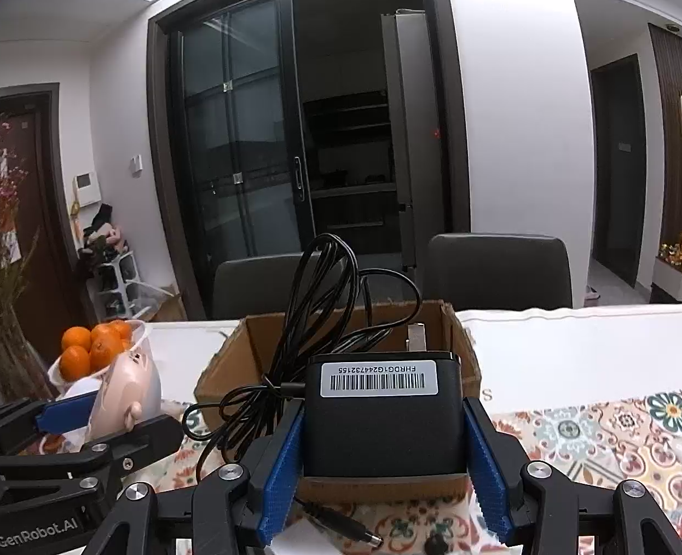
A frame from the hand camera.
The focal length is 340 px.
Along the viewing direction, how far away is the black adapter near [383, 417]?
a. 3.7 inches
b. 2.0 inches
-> a. 3.7 inches
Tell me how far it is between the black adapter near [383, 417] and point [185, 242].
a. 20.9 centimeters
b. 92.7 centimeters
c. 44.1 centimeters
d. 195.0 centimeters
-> d. 195.0 centimeters
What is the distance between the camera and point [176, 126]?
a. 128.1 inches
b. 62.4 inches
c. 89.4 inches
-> b. 62.4 inches
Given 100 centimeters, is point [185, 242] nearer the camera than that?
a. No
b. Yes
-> a. No
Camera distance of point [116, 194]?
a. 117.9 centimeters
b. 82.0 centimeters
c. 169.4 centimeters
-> c. 169.4 centimeters
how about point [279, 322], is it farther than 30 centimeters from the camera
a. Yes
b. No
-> a. Yes
